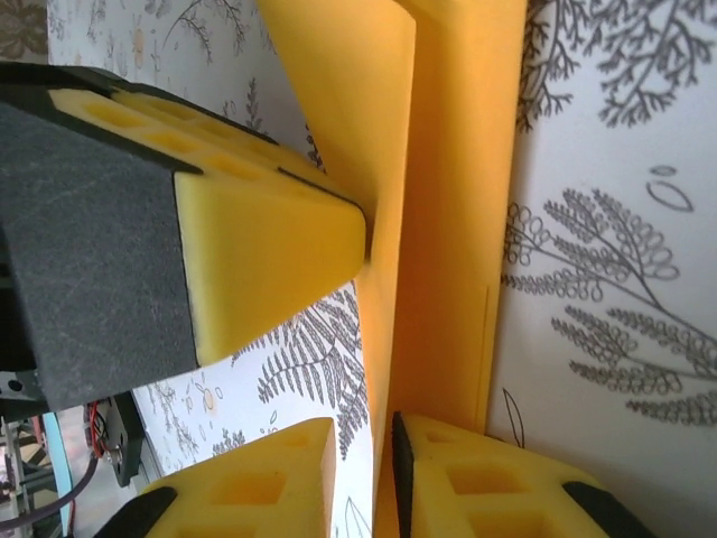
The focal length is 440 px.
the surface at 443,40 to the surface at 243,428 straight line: 148 millimeters.
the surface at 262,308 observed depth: 80 millimeters.
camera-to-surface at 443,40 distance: 77 millimeters.
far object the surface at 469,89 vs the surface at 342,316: The surface at 342,316.
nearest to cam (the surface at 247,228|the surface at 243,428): The surface at 247,228.
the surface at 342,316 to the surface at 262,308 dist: 36 millimeters.
